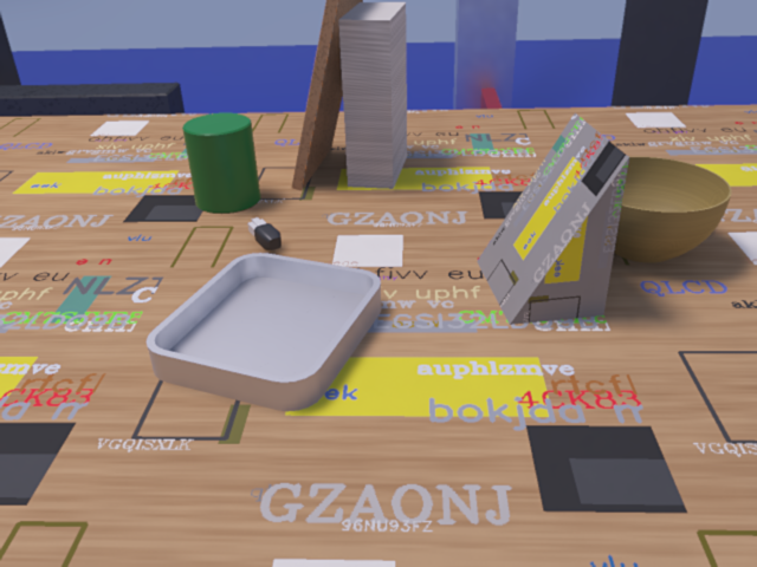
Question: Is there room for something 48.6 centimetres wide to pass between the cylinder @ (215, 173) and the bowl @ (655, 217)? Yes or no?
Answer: No.

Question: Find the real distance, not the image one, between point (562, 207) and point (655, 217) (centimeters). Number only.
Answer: 6.6

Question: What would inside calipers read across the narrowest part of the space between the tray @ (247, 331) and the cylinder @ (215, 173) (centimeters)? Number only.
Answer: 10.8

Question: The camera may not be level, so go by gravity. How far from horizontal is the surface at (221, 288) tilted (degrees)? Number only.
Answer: 90

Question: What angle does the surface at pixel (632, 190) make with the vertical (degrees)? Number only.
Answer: 24

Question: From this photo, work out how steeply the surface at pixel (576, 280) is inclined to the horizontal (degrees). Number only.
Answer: 90

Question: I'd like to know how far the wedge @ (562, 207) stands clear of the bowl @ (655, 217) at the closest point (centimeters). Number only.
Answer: 1.2

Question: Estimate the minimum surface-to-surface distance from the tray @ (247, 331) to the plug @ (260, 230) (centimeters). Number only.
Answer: 3.3

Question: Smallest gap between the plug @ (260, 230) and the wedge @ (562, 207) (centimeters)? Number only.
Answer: 13.8

